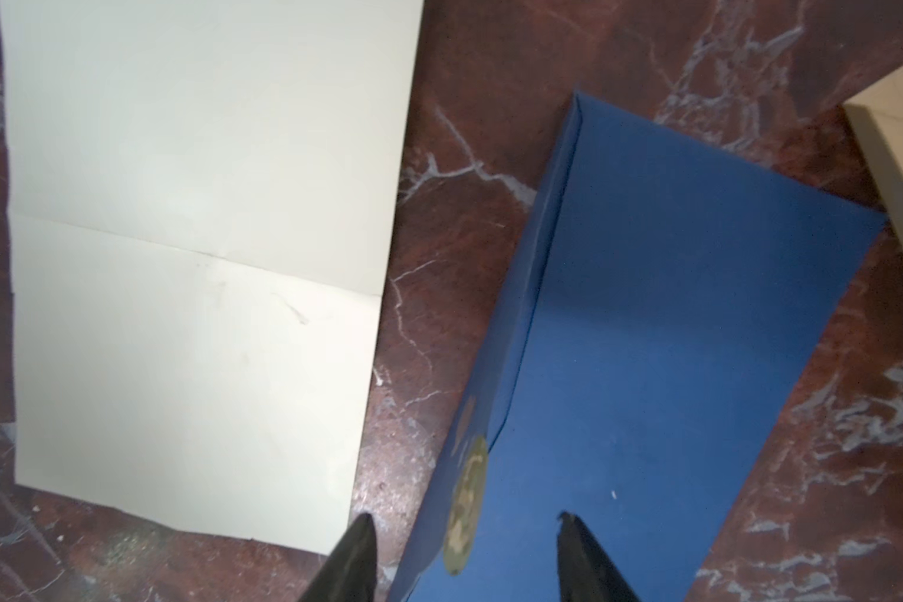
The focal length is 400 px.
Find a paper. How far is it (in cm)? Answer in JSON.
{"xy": [207, 73], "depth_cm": 13.7}
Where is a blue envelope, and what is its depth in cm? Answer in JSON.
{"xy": [683, 267], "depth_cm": 13.9}
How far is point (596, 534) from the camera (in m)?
0.157
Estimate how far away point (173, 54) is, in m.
0.136
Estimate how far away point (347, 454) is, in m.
0.158
